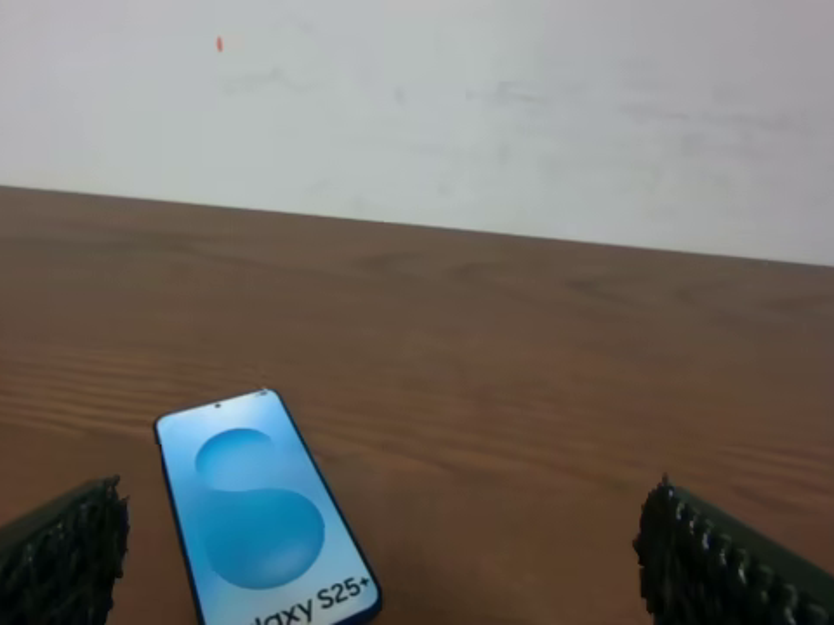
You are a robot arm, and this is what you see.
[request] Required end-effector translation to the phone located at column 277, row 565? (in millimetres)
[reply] 49 to the left / 141 down / 107 forward
